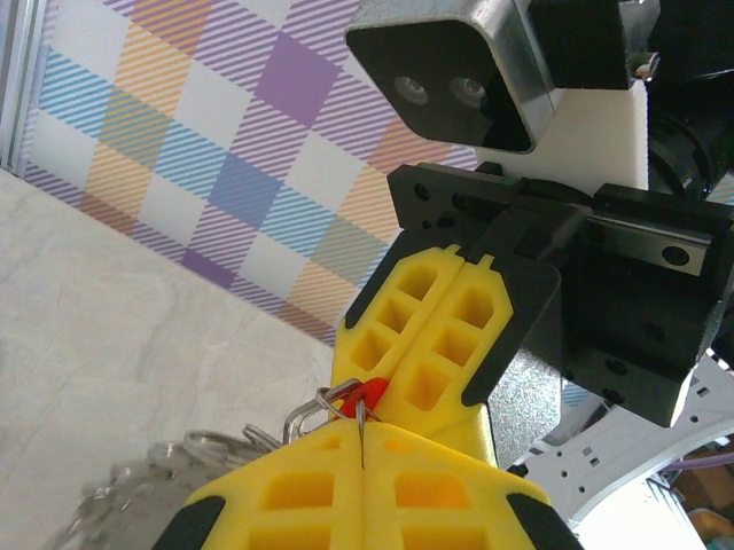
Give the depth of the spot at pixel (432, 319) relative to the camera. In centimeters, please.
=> Around 11.8 centimeters.
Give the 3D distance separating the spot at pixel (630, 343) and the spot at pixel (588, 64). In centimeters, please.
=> approx 7.8 centimeters
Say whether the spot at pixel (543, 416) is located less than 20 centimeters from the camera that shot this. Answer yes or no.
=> yes
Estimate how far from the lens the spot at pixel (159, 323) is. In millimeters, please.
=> Looks like 545 millimeters.
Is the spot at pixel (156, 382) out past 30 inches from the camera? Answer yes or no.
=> no
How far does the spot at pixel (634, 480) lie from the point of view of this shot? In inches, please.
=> About 14.9 inches from the camera.
